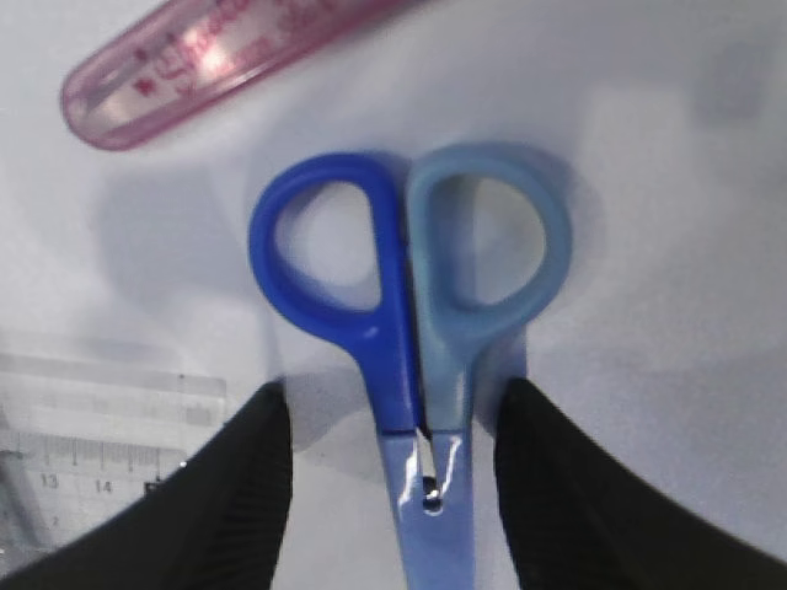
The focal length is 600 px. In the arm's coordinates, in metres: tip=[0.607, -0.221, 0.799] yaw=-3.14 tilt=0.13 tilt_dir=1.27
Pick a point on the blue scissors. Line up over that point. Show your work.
Blue scissors: pixel (412, 320)
Where the gripper would land: (390, 398)
Gap right in the image ≈ 0.004 m
Gap up in the image ≈ 0.021 m
Image right, in the arm's axes = (cos(yaw), sin(yaw)) = (cos(-3.14), sin(-3.14)) = (-1.000, -0.002)
Image up, in the arm's axes = (-sin(yaw), cos(yaw)) = (0.002, -1.000)
Move = gap right * image right + gap up * image up = 0.004 * (-1.000, -0.002) + 0.021 * (0.002, -1.000) = (-0.004, -0.021) m
Goal = tip + move = (0.607, -0.221) + (-0.004, -0.021) = (0.603, -0.242) m
Distance to move = sqrt((-0.004)^2 + (-0.021)^2) = 0.021 m
Already lined up (within 0.02 m)? 0.021 >= 0.02, so no
